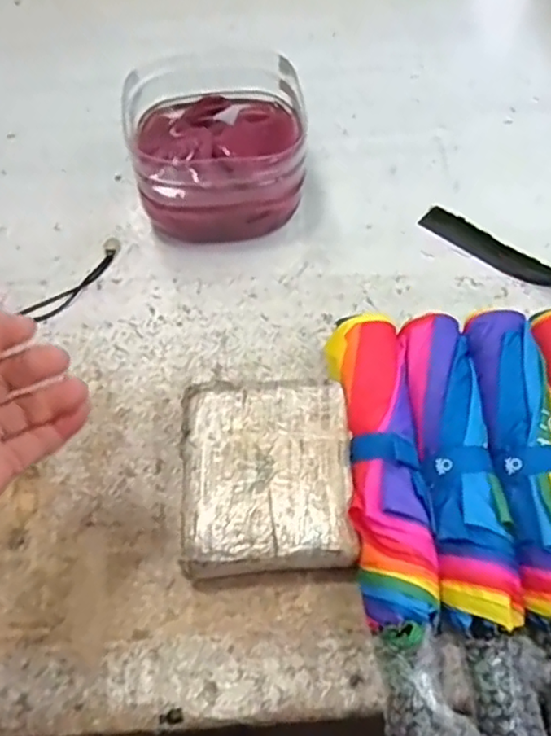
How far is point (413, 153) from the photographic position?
2.150 ft

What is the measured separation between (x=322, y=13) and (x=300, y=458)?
59.0 cm

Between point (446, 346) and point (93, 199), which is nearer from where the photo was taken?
point (446, 346)

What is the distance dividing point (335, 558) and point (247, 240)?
1.031 feet

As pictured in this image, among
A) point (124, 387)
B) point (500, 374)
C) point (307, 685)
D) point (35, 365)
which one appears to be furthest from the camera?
point (124, 387)

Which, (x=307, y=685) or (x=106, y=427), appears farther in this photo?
(x=106, y=427)

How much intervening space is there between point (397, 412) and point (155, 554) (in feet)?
0.679

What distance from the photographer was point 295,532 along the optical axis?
1.405ft

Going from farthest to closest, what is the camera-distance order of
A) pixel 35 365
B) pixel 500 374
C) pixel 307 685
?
pixel 500 374 > pixel 307 685 > pixel 35 365

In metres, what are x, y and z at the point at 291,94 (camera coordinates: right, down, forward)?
(0.015, -0.254, 0.598)

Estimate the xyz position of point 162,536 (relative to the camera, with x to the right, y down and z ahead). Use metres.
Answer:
(-0.084, 0.126, 0.475)

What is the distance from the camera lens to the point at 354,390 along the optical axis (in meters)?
0.468

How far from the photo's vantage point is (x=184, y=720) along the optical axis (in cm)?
41.9

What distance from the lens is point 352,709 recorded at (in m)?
0.421

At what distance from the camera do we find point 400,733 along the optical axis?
1.245 feet

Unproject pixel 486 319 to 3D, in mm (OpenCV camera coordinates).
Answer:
(167, -38, 502)

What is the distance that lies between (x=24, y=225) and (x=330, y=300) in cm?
30.6

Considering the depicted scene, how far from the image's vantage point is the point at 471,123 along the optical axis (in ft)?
2.225

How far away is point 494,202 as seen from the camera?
2.035 ft

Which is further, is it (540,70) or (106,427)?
(540,70)

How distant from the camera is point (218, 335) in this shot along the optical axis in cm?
55.8

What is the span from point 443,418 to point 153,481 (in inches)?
8.93

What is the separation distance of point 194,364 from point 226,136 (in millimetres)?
220
